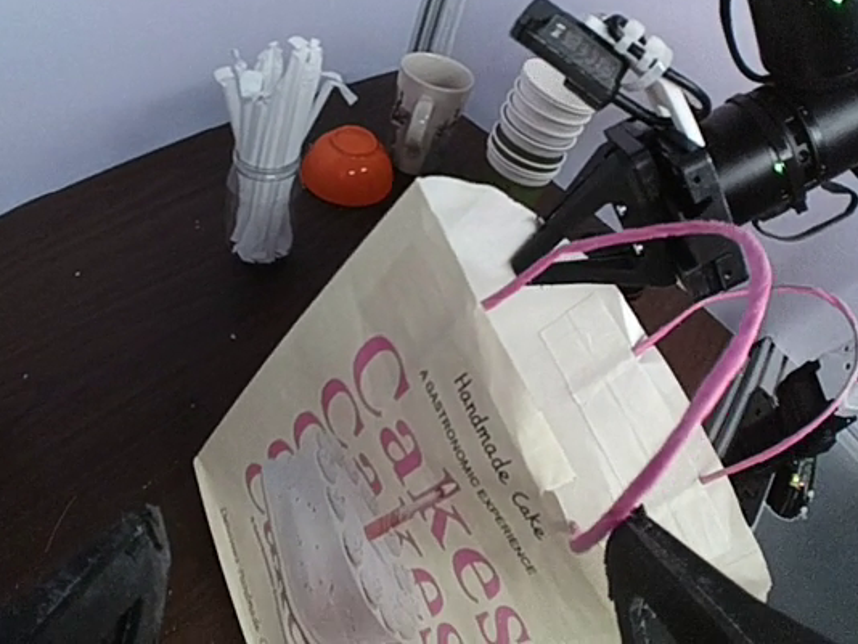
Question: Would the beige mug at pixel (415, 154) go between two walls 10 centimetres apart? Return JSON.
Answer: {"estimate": true}

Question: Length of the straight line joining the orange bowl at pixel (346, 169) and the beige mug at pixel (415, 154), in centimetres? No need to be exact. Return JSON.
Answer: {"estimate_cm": 10}

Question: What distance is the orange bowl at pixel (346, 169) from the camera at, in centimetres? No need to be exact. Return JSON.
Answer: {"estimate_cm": 61}

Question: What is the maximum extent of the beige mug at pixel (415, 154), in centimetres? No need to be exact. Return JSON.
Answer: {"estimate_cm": 16}

